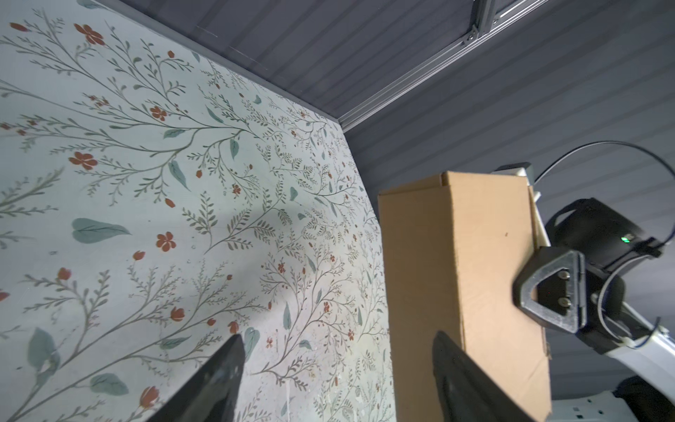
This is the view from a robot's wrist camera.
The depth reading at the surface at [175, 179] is twenty-four centimetres.
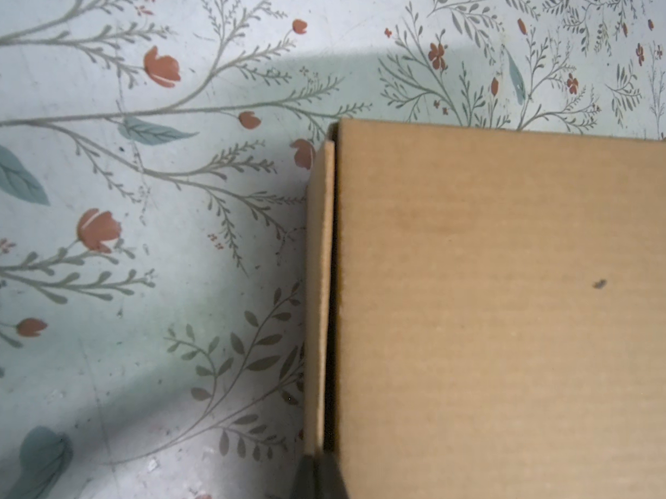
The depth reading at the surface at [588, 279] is eleven centimetres.
